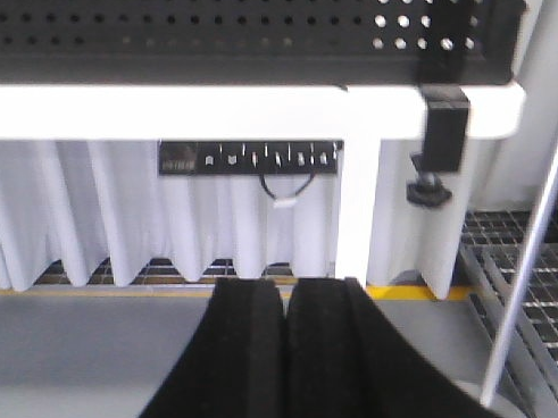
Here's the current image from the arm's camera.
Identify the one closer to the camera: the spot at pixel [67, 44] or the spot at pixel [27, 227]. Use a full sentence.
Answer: Looking at the spot at pixel [67, 44] and the spot at pixel [27, 227], the camera sits closer to the spot at pixel [67, 44].
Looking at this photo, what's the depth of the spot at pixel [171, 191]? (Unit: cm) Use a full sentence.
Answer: From where the picture was taken, the spot at pixel [171, 191] is about 127.9 cm away.
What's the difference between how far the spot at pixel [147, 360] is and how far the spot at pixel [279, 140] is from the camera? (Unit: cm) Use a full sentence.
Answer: The distance from the camera to the spot at pixel [147, 360] minus the distance to the spot at pixel [279, 140] comes out to 85.4 cm.
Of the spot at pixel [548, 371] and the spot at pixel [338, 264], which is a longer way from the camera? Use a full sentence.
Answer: Ranking the spot at pixel [548, 371] and the spot at pixel [338, 264] by depth, the farther comes out as the spot at pixel [548, 371].
